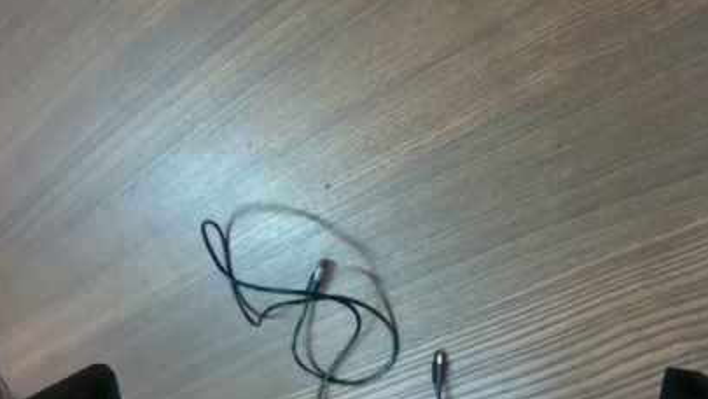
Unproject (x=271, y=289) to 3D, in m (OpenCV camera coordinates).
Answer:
(-0.067, 0.075, 0.480)

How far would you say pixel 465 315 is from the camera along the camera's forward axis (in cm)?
41.7

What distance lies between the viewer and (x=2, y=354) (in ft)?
2.086

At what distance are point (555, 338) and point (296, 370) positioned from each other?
0.216 meters

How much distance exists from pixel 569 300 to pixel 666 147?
0.396 feet

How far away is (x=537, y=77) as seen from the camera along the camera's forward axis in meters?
0.369

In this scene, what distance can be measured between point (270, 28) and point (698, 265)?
34.8 cm

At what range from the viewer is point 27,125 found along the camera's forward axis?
566 millimetres

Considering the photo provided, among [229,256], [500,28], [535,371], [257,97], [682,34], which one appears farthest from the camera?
[229,256]

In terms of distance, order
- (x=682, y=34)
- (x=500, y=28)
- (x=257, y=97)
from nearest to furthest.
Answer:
1. (x=682, y=34)
2. (x=500, y=28)
3. (x=257, y=97)

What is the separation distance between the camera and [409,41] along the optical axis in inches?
15.74

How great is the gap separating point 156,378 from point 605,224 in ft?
1.398

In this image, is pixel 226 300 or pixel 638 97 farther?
pixel 226 300

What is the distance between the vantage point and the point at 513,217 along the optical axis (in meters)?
0.391

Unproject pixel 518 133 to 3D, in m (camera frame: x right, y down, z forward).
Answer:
(0.113, -0.045, 0.380)

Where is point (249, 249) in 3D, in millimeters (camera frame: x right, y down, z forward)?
(-87, 41, 485)

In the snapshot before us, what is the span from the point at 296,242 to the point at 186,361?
169 mm

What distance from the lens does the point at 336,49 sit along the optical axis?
424 millimetres

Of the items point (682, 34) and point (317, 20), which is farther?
point (317, 20)

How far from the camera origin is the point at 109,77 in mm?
516

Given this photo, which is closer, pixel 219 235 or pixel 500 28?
pixel 500 28

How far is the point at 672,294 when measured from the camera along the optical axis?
357 mm

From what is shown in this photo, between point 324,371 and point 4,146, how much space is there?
1.280 ft
